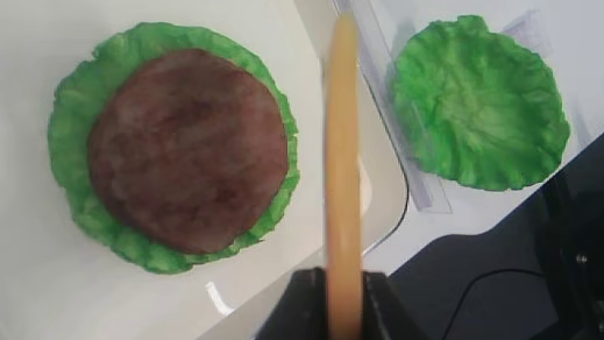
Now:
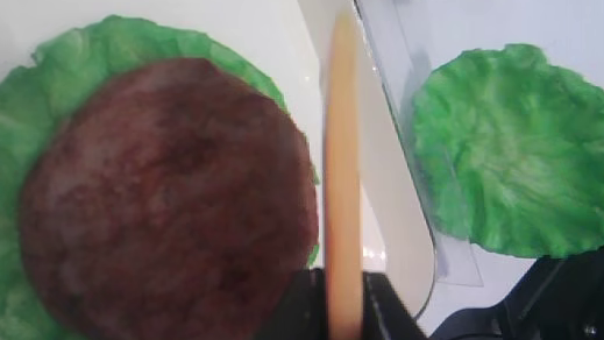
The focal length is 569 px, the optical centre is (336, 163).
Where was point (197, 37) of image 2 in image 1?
[201, 32]
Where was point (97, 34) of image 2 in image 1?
[132, 36]
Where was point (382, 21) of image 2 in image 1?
[367, 0]
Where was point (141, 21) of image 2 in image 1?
[162, 24]
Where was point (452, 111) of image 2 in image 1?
[426, 71]
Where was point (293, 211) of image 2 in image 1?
[268, 150]
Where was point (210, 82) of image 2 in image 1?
[203, 63]
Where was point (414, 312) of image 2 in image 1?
[389, 230]
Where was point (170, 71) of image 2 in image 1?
[175, 58]
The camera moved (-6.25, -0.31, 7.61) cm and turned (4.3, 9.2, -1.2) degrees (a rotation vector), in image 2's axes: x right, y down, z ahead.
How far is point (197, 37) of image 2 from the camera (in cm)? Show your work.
Match in image 1: (201, 32)
Lens distortion: small
Corrected for the turn = (201, 32) rotated by (-4.3, -9.2, 1.2) degrees = (105, 67)
Shift in x = 105 - 197 = -92 px
Pixels from centre = 105 - 336 = -231 px
Depth = (focal length * move right - pixels from centre * move ahead) / shift = (569 * (-6.25) - (-231) * 7.61) / (-92) = (-3556.25 - (-1757.91)) / (-92) = -1798.34 / (-92) = 19.5 cm
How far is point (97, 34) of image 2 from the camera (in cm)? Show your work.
Match in image 1: (132, 36)
Lens distortion: small
Corrected for the turn = (132, 36) rotated by (-4.3, -9.2, 1.2) degrees = (28, 67)
Shift in x = 28 - 97 = -69 px
Pixels from centre = 28 - 336 = -308 px
Depth = (focal length * move right - pixels from centre * move ahead) / shift = (569 * (-6.25) - (-308) * 7.61) / (-69) = (-3556.25 - (-2343.88)) / (-69) = -1212.37 / (-69) = 17.6 cm
